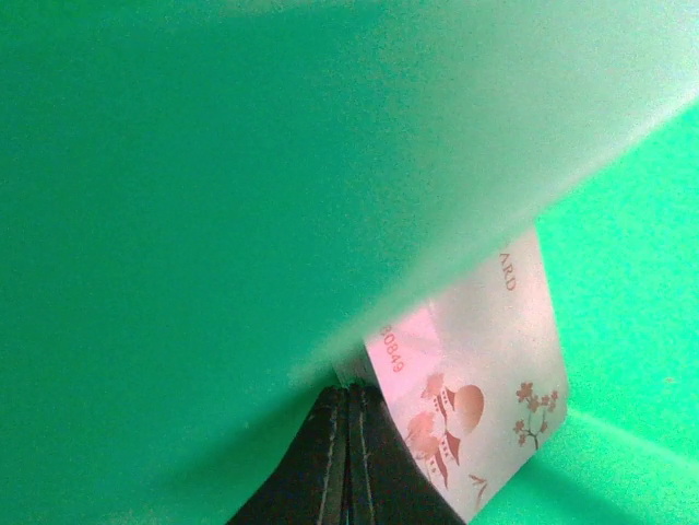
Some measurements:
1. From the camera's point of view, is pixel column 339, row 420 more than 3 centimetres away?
Yes
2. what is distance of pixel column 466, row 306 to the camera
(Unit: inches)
4.1 inches
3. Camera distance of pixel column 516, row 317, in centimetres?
11.4 centimetres
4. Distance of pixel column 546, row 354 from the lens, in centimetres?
12.2 centimetres
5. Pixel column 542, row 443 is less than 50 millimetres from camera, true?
No
